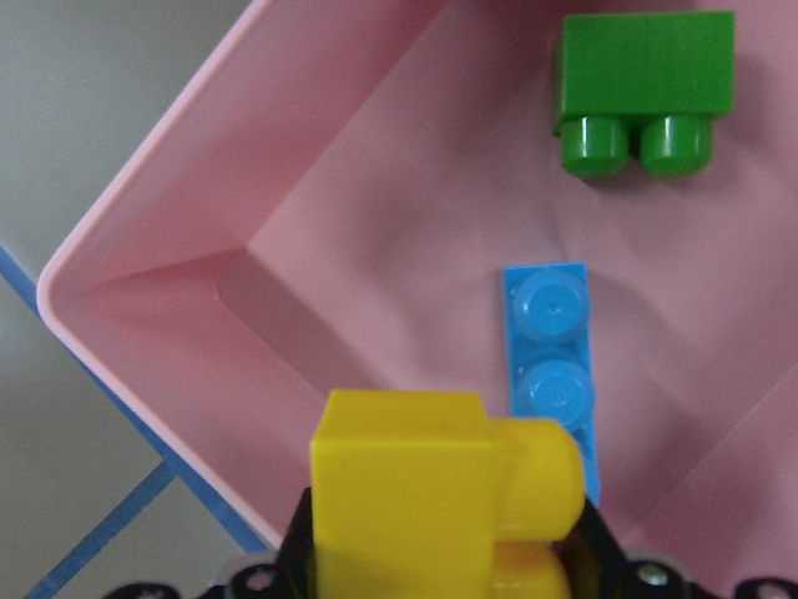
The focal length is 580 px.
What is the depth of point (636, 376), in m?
0.254
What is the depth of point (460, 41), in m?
0.258
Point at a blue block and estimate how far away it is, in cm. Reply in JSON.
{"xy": [546, 300], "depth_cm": 20.0}
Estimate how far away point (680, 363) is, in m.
0.252
